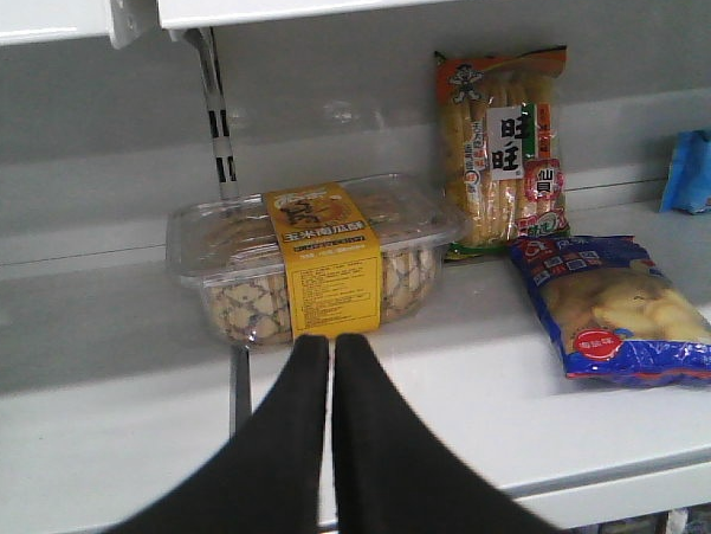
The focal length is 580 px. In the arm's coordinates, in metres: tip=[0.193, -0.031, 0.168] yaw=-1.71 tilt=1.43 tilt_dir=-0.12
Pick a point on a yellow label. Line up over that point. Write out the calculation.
Yellow label: at (325, 237)
Spot straight below the gripper: below the image
Offset right in the image ≈ -0.014 m
Offset up in the image ≈ 0.308 m
Image right, in the arm's axes = (cos(yaw), sin(yaw)) = (cos(-1.71), sin(-1.71)) = (-0.139, -0.990)
Image up, in the arm's axes = (-sin(yaw), cos(yaw)) = (0.990, -0.139)
Move = offset right × image right + offset up × image up = -0.014 × (-0.139, -0.990) + 0.308 × (0.990, -0.139) = (0.307, -0.029) m
New position = tip + move = (0.193, -0.031) + (0.307, -0.029) = (0.500, -0.060) m
Distance to move = √(0.307² + (-0.029)²) = 0.308 m
Already lined up (within 0.02 m)? 0.308 ≥ 0.02, so no
